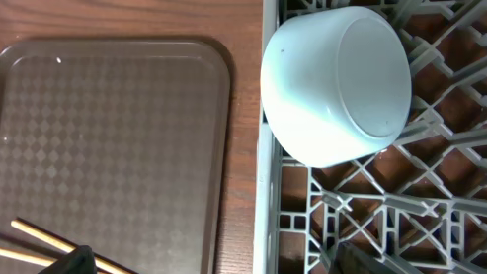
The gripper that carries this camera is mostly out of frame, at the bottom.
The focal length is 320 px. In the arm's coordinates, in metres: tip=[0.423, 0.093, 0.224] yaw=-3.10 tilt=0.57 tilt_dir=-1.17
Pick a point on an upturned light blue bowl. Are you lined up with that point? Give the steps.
Upturned light blue bowl: at (337, 82)
Where the gripper would land: (251, 223)
Error right in the picture ~ 0.056 m
Error up in the picture ~ 0.089 m
Picture right, in the arm's axes = (cos(yaw), sin(yaw)) = (cos(-3.10), sin(-3.10)) = (-0.999, -0.042)
Picture up, in the arm's axes = (-sin(yaw), cos(yaw)) = (0.042, -0.999)
Move = error right * picture right + error up * picture up = 0.056 * (-0.999, -0.042) + 0.089 * (0.042, -0.999) = (-0.052, -0.091) m
Goal = tip + move = (0.423, 0.093) + (-0.052, -0.091) = (0.371, 0.002) m
Distance to move = sqrt((-0.052)**2 + (-0.091)**2) = 0.105 m
Lined up (within 0.02 m)? 0.105 >= 0.02, so no
